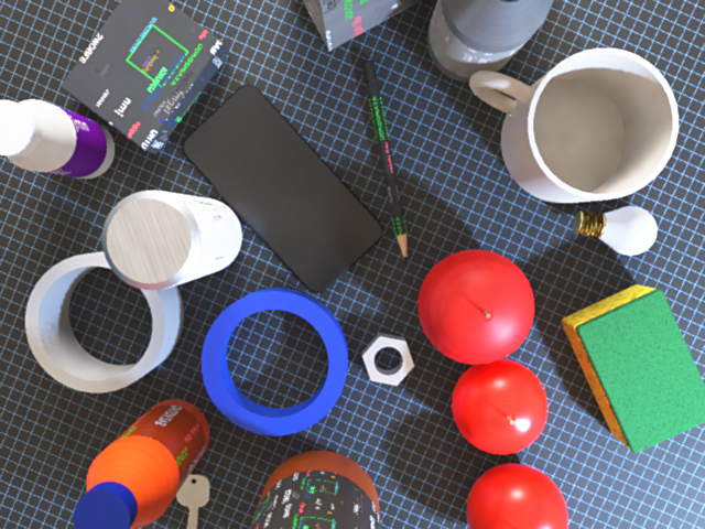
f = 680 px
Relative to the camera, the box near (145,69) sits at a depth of 0.46 m.
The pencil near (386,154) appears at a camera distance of 0.48 m.
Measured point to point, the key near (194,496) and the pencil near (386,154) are 0.28 m apart.
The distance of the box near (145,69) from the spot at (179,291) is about 0.15 m.
